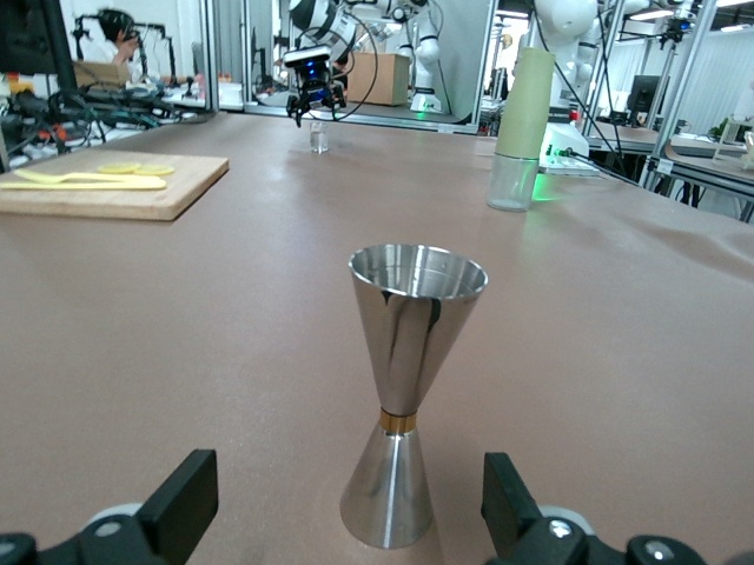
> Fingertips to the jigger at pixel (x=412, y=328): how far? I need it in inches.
Approximately 2.3 in.
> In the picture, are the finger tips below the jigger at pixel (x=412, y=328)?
Yes.
